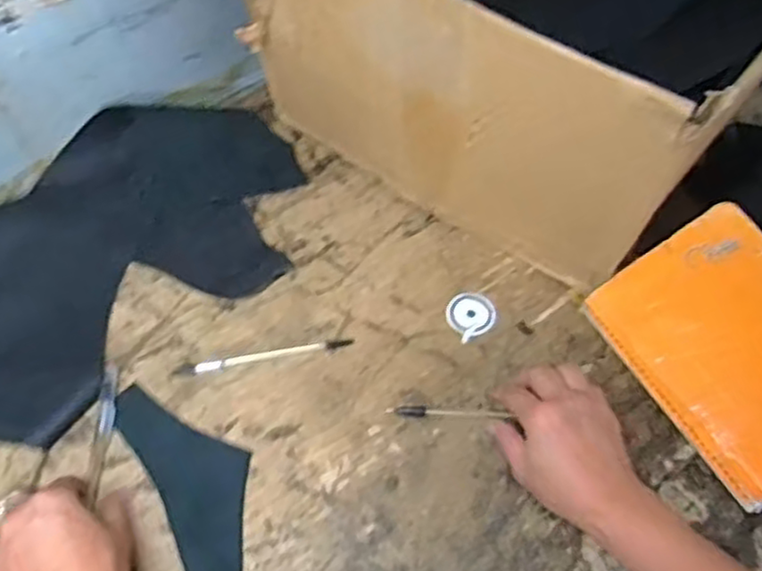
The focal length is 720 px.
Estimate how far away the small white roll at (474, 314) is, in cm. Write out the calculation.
Opposite edges: (444, 317), (497, 317)
Actual size across the view ~ 4.3 cm
Apparent size = 497 - 444 = 53 px
Depth = focal length * actual size / apparent size = 720 * 4.3 / 53 = 58.4 cm
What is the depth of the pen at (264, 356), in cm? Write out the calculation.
Opposite edges: (173, 373), (354, 342)
Actual size across the view ~ 14.5 cm
Apparent size = sqrt((354 - 173)**2 + (373 - 342)**2) = 184 px
Depth = focal length * actual size / apparent size = 720 * 14.5 / 184 = 56.7 cm
